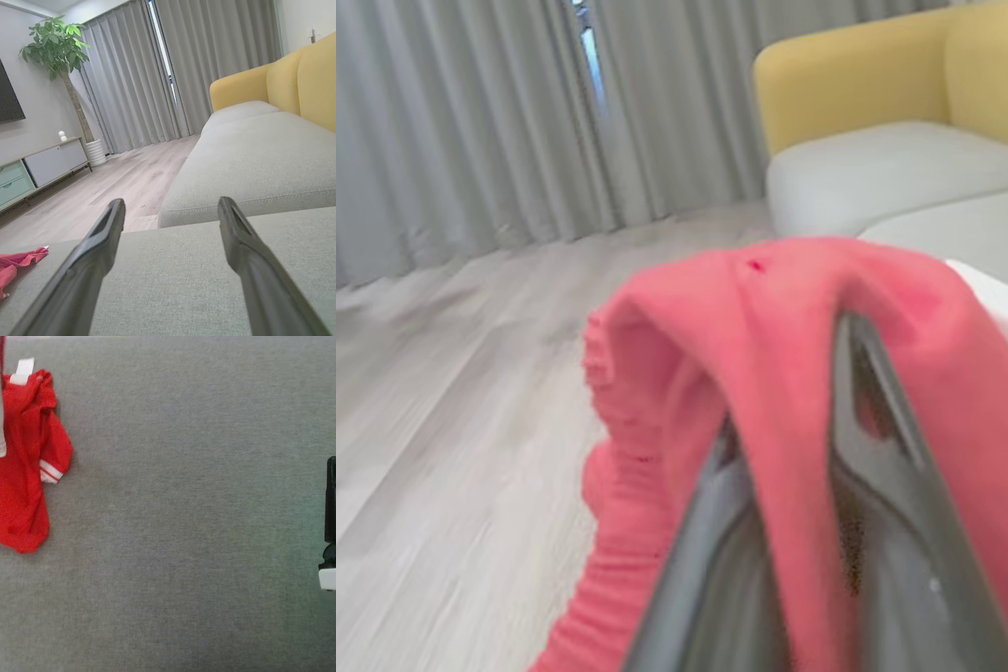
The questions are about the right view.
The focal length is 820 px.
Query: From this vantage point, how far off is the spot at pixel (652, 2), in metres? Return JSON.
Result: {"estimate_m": 3.25}
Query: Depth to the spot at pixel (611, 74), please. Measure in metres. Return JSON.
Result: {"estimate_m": 3.35}
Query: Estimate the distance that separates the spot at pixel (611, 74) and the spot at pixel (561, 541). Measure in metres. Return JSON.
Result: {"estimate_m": 2.40}
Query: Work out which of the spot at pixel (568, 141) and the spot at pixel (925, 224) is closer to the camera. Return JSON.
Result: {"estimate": "spot at pixel (925, 224)"}
